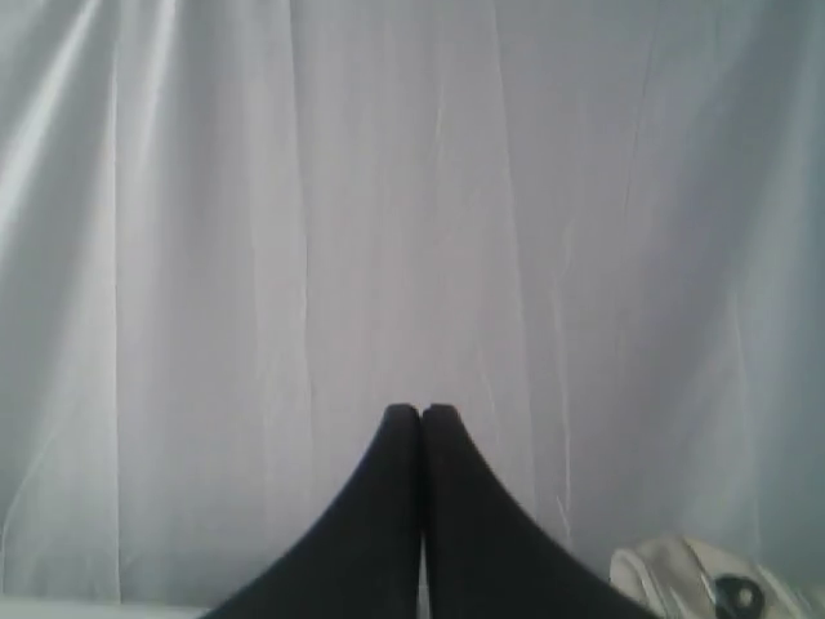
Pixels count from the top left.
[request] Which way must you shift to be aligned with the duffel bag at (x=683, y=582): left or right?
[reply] Right
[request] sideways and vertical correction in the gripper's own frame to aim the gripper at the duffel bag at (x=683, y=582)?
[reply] Right by 0.175 m / down by 0.255 m
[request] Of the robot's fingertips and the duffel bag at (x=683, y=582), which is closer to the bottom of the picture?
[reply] The duffel bag at (x=683, y=582)
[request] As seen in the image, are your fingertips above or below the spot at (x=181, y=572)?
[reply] Above
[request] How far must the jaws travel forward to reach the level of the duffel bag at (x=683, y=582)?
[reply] Approx. 0.219 m
